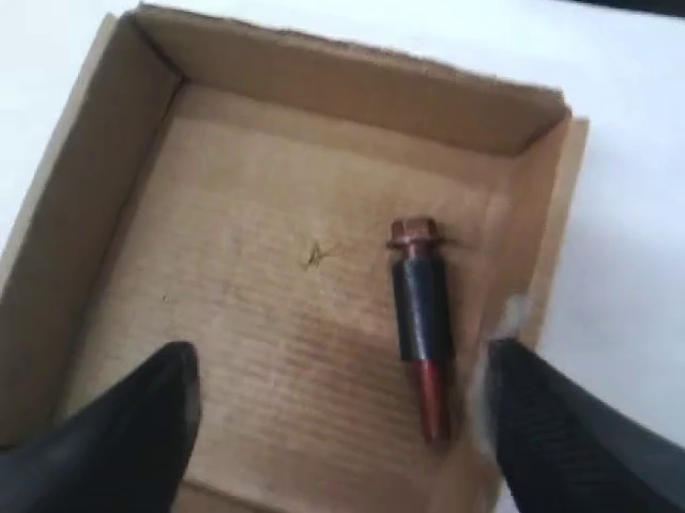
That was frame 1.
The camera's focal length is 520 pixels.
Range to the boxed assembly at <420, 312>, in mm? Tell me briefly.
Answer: The camera is 168 mm from the boxed assembly at <420, 312>.
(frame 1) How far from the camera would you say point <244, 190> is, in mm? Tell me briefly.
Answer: Close to 193 mm.
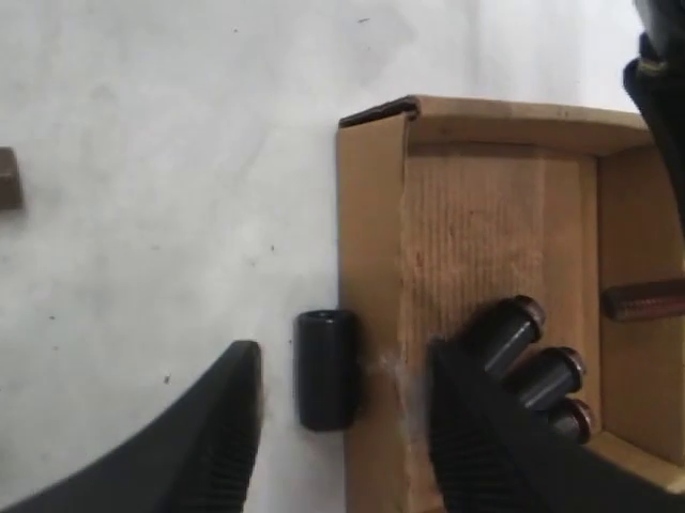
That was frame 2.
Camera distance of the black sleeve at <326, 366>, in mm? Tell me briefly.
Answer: Estimated at 157 mm.
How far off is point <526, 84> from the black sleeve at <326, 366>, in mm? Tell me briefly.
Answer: Around 151 mm.
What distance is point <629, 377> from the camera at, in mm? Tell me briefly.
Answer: About 247 mm from the camera.
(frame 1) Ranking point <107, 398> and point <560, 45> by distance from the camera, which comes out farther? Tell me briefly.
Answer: Farther: point <560, 45>
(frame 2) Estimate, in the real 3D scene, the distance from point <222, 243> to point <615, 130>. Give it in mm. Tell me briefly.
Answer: Close to 157 mm.
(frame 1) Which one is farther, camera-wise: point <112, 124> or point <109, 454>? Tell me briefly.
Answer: Point <112, 124> is further.
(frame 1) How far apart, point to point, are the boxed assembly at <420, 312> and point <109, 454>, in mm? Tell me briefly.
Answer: About 109 mm.
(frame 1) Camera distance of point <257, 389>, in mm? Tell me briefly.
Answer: About 175 mm.
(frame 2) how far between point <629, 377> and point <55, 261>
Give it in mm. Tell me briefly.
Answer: Best guess: 243 mm.
